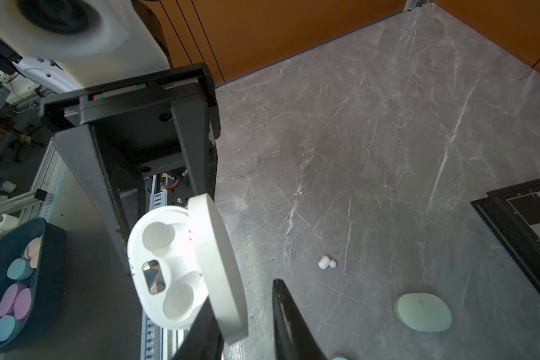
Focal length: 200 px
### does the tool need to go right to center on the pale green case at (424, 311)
yes

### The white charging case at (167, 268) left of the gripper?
yes

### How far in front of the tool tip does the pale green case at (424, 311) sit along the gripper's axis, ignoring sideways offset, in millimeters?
Estimated 96 millimeters.

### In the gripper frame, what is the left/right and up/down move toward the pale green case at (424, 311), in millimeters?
Shift 232 millimeters right and 182 millimeters down.

